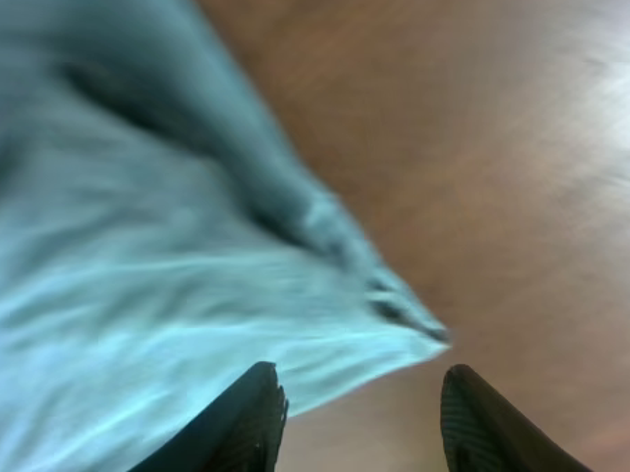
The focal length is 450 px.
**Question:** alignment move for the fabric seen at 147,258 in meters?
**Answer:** left 0.067 / up 0.002

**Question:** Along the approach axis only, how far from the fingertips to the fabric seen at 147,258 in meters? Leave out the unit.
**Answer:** 0.051

